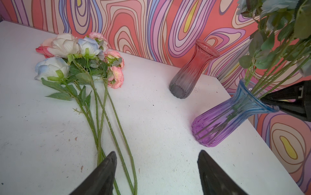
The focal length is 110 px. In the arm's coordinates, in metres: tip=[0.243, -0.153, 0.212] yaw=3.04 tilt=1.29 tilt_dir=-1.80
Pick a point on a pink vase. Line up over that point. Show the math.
Pink vase: pixel (191, 71)
Spot straight below the gripper: (115, 192)
Offset right in the picture ≈ 0.178 m
Offset up in the picture ≈ 0.330 m
Picture right, in the arm's axes = (cos(yaw), sin(yaw)) = (cos(3.04), sin(3.04)) = (-0.995, 0.101)
Picture up, in the arm's axes = (-sin(yaw), cos(yaw)) = (-0.101, -0.995)
Move = offset right × picture right + offset up × picture up = 0.178 × (-0.995, 0.101) + 0.330 × (-0.101, -0.995) = (-0.210, -0.310) m
Goal = tip + move = (0.243, -0.153) + (-0.210, -0.310) = (0.033, -0.463) m
Distance to move = √((-0.210)² + (-0.310)²) = 0.374 m
Lined up already (within 0.02 m)? 0.374 ≥ 0.02, so no
